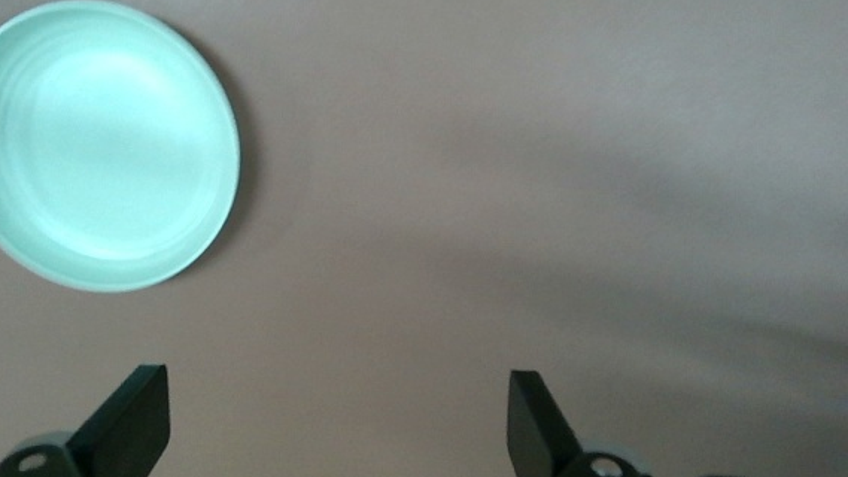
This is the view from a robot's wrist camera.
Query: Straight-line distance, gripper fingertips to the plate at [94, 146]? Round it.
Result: The plate at [94, 146] is 13in away.
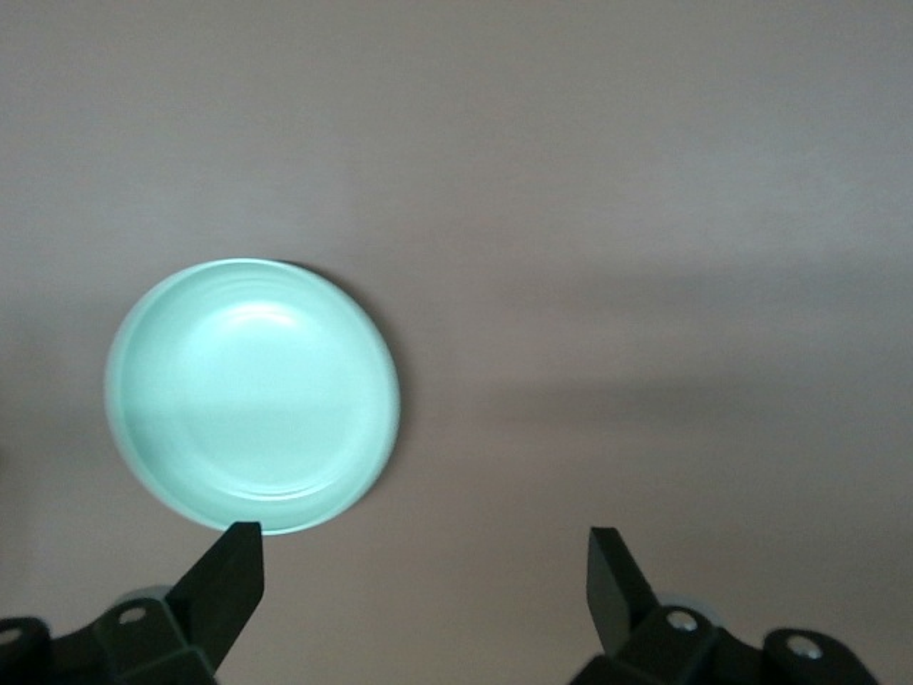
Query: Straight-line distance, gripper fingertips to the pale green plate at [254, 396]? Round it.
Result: The pale green plate at [254, 396] is 11in away.
